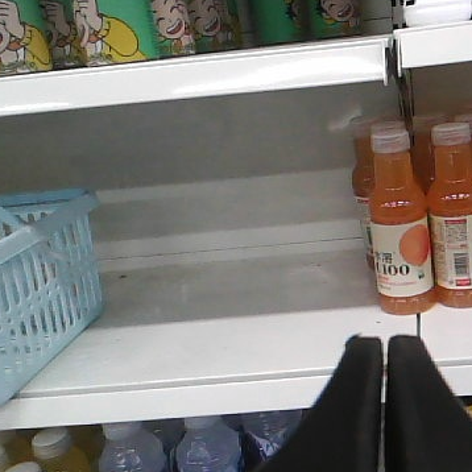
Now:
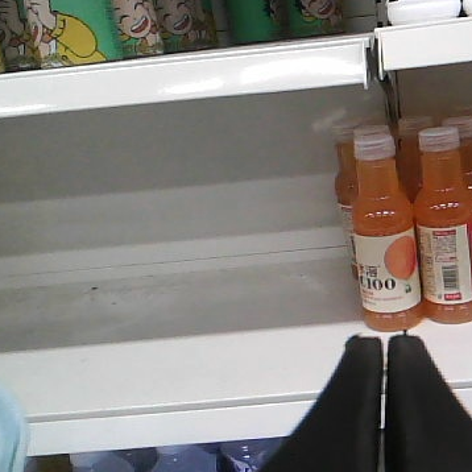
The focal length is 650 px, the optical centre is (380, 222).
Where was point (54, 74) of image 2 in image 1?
[97, 72]
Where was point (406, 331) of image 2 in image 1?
[420, 315]
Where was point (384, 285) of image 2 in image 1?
[399, 271]
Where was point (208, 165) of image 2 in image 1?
[232, 160]
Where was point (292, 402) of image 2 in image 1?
[312, 377]
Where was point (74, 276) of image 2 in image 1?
[104, 264]
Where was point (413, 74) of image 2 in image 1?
[426, 73]
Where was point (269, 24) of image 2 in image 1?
[291, 26]
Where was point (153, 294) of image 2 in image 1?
[179, 281]
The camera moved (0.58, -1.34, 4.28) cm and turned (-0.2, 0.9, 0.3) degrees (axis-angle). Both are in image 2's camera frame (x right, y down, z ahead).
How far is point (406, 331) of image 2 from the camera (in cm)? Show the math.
In image 1: (420, 315)
Lens distortion: small
Corrected for the turn = (420, 315) rotated by (0.2, -0.9, -0.3) degrees = (410, 312)
Parallax in y = 312 - 331 = -19 px
Pixels from centre = 312 - 222 = 90 px
Depth = (focal length × move down - pixels from centre × move ahead) / parallax = (650 × (-1.34) - 90 × 4.28) / (-19) = (-871 - 385.2) / (-19) = -1256.2 / (-19) = 66.1 cm
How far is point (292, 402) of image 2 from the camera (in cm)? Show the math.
In image 1: (312, 377)
Lens distortion: small
Corrected for the turn = (312, 377) rotated by (0.2, -0.9, -0.3) degrees = (303, 375)
Parallax in y = 375 - 402 = -27 px
Pixels from centre = 375 - 222 = 153 px
Depth = (focal length × move down - pixels from centre × move ahead) / parallax = (650 × (-1.34) - 153 × 4.28) / (-27) = (-871 - 654.84) / (-27) = -1525.84 / (-27) = 56.5 cm
